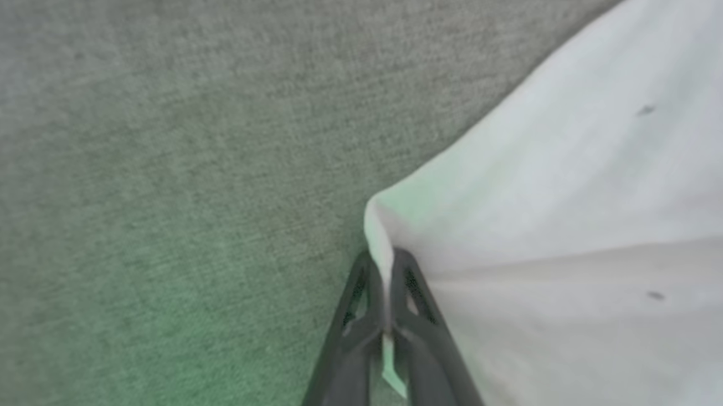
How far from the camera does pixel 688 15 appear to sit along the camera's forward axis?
0.313 ft

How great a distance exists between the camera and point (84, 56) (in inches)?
3.95

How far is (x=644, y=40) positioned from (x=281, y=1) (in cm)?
9.0

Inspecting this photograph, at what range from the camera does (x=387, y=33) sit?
102 mm

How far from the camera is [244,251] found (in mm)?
106

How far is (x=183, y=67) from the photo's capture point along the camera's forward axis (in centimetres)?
10.1

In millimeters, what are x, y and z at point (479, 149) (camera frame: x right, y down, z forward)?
(29, -13, 98)

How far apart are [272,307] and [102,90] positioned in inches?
2.65

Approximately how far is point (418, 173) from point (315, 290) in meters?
0.040

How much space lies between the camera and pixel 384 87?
103mm

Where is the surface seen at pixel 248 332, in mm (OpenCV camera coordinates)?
(-29, 34, 109)

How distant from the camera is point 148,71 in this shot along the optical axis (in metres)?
0.101

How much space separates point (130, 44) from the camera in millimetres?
100

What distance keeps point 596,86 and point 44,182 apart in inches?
5.36

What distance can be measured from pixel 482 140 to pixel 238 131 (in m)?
0.060

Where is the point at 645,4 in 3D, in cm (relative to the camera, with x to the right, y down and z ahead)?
(7.1, -5.0, 9.7)

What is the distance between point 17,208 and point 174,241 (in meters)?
0.039

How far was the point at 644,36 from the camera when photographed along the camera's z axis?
0.096 m
